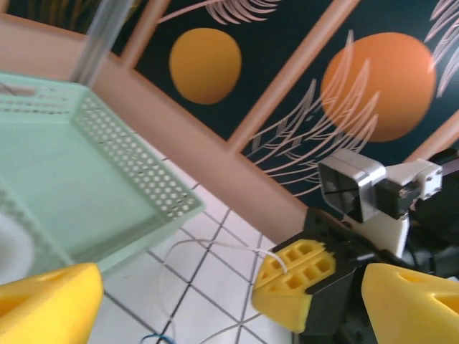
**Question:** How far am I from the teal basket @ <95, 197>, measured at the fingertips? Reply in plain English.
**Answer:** Distance is 41.0 centimeters.

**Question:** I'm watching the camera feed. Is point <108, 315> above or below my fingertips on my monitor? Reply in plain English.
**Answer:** In the shot, point <108, 315> is below the fingertips.

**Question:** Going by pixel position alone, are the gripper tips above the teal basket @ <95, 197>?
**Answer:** No.

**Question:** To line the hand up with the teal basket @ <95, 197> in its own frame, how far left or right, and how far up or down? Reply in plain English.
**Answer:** Move 21.3 centimeters to the left and 15.9 centimeters down.

